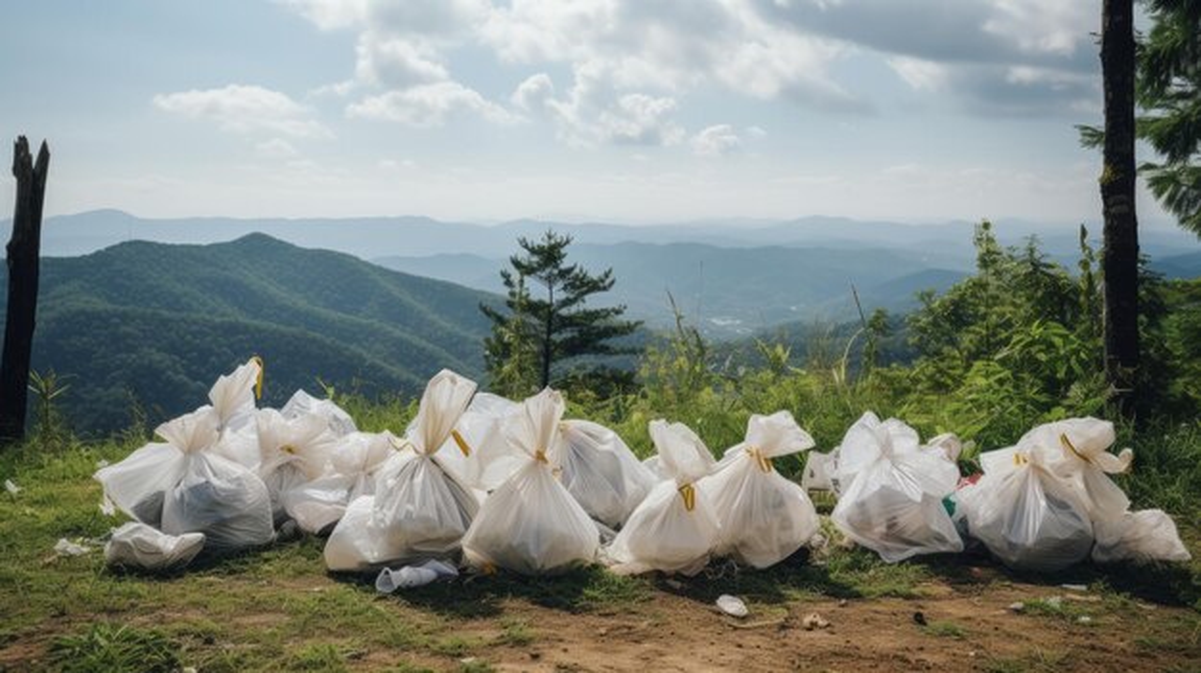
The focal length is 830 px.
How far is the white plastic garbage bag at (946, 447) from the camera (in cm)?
458.6
